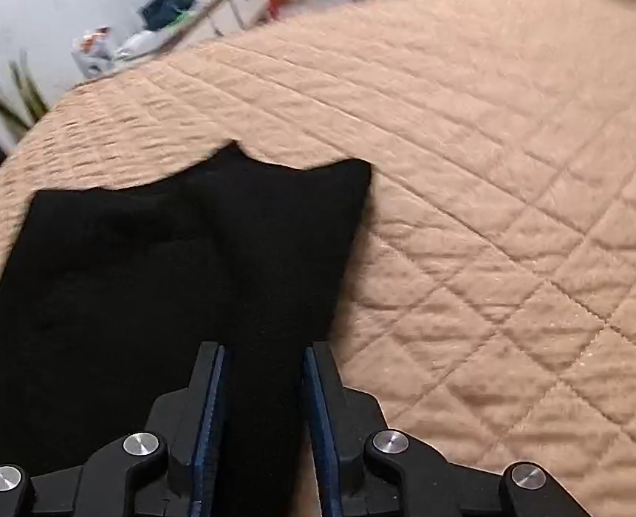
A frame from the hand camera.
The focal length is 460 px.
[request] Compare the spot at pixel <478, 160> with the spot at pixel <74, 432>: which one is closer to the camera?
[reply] the spot at pixel <74, 432>
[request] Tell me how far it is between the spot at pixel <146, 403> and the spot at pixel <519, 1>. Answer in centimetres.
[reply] 41.9 cm
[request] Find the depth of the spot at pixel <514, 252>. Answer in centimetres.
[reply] 17.7 cm
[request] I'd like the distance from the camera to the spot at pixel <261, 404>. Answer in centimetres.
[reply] 13.7 cm
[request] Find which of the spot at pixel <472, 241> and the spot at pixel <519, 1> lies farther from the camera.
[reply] the spot at pixel <519, 1>
